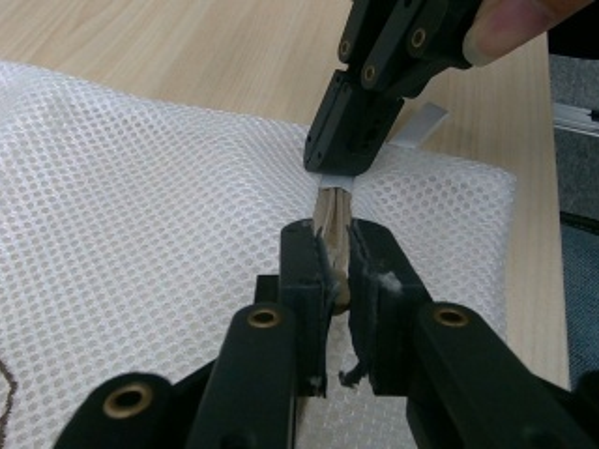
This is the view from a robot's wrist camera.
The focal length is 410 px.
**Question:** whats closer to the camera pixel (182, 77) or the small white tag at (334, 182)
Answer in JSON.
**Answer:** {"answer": "small white tag at (334, 182)"}

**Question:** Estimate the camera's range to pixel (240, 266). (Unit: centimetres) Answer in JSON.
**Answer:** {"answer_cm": 14.9}

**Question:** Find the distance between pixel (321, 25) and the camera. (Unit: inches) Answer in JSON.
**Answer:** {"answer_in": 9.2}

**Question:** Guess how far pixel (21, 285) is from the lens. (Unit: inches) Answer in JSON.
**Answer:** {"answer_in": 5.6}

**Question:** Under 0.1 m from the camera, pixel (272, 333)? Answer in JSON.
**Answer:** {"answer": true}

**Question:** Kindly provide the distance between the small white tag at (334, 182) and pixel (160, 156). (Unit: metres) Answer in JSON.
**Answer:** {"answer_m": 0.075}

